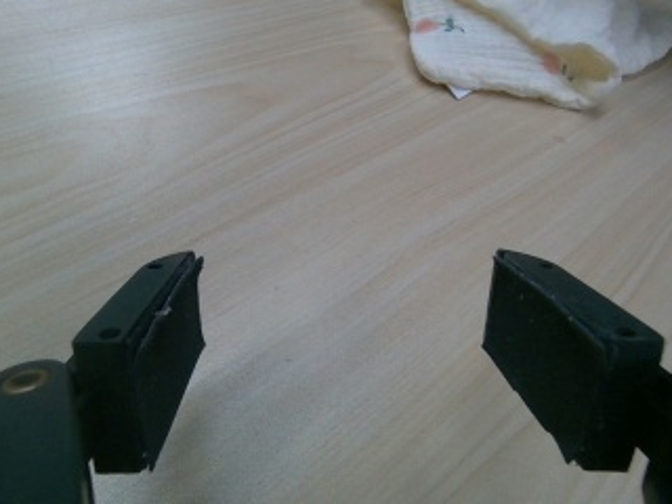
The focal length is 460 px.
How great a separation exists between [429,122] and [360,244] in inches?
3.45

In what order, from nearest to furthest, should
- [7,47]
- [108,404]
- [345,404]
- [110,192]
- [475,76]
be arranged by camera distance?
[108,404]
[345,404]
[110,192]
[7,47]
[475,76]

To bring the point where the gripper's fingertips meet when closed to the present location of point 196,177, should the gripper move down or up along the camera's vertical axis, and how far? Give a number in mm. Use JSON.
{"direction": "up", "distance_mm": 36}

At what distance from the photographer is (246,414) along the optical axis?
0.419 ft

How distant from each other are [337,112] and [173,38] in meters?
0.090

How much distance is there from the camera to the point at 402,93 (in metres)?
0.234

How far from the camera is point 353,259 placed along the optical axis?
0.549 feet

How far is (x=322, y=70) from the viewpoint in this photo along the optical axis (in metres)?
0.231

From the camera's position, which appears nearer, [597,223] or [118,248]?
[118,248]

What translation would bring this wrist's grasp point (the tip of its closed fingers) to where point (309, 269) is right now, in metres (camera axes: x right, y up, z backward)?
(-0.010, 0.001, -0.046)

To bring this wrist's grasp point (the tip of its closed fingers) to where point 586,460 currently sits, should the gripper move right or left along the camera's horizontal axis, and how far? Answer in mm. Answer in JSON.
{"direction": "right", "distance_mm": 38}

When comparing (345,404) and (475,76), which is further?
(475,76)

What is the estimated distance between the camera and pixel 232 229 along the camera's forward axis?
0.162 metres

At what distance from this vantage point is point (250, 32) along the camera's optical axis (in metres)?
0.237

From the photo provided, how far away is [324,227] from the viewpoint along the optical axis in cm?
17.2

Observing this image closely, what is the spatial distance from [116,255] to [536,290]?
125mm

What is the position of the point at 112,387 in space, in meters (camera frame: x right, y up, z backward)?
(-0.033, -0.020, -0.065)

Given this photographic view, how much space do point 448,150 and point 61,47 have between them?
0.183 meters

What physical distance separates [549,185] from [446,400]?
4.83 inches

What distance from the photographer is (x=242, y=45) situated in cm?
22.9

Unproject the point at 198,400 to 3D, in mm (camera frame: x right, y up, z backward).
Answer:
(-39, -42, -126)

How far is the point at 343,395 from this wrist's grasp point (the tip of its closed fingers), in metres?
0.043

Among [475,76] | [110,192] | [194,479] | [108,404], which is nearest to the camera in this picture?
[108,404]

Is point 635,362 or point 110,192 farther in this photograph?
point 110,192

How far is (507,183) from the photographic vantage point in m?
0.211

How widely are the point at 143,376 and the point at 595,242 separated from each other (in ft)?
0.639

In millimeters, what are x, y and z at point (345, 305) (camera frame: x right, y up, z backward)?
(3, -18, -155)
